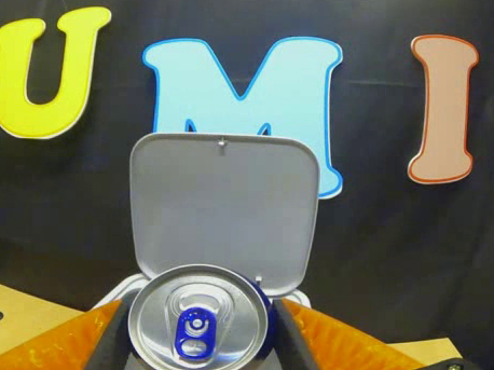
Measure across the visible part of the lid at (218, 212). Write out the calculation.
True span ≈ 19.0 cm
Endpoints: (132, 207), (314, 218)
Span in pixels = √((314 - 132)² + (218 - 207)²) = 182 px
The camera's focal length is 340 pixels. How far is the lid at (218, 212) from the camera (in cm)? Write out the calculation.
Distance = focal length · true span / span in pixels = 340 · 19.0 / 182 = 35.5 cm
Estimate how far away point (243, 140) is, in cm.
31.7
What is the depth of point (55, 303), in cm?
69.6
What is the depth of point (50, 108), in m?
0.61
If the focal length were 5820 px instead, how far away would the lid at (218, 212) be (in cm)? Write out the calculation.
Distance = focal length · true span / span in pixels = 5820 · 19.0 / 182 = 607.6 cm
